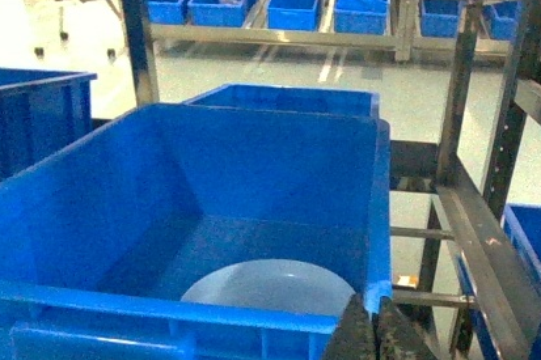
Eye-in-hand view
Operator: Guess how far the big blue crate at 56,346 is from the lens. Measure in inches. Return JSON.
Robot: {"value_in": 11.5}
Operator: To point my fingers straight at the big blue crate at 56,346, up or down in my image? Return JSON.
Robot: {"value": "down"}
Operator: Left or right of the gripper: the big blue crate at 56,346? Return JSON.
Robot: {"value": "left"}
